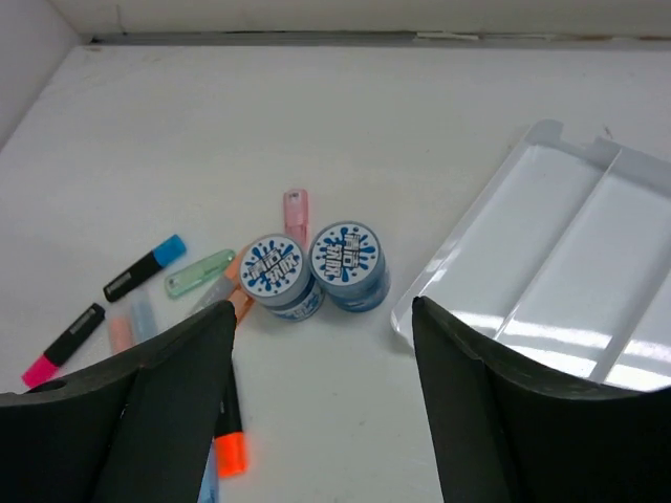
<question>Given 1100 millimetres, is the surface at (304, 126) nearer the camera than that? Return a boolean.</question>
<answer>True</answer>
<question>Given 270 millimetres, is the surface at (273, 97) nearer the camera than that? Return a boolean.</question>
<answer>False</answer>
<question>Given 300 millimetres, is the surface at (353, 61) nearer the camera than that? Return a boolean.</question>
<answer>False</answer>
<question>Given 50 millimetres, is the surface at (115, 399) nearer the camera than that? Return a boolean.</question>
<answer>False</answer>
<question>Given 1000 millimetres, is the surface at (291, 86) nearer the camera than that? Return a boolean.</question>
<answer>True</answer>
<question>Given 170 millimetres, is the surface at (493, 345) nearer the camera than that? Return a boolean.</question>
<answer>True</answer>
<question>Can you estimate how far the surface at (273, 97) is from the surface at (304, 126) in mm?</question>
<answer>75 millimetres</answer>
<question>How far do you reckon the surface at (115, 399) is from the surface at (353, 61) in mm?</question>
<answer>563 millimetres</answer>
